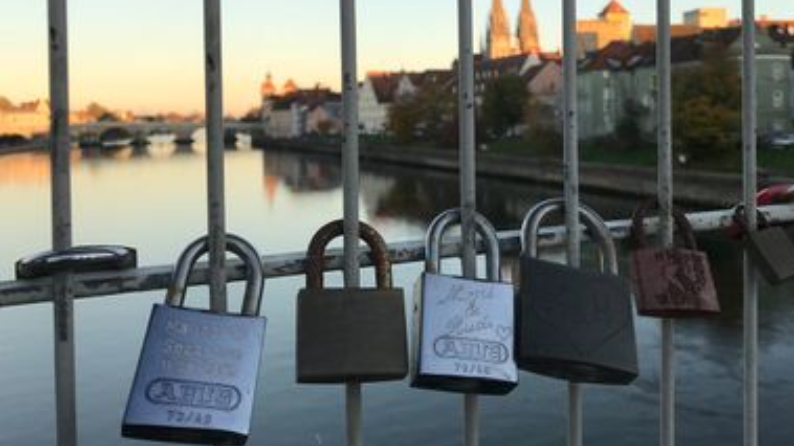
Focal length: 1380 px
What would you say the width of the black padlock at (575, 310) is, in cm? Roughly is fine. Just the number. Answer: 4
Please tell me the depth of the black padlock at (575, 310) as seen from the camera. [cm] Roughly is fine. Just the number. Answer: 48
Can you estimate how wide the padlock at (200, 361) actually is, in cm? Roughly is fine. Just the number. Answer: 4
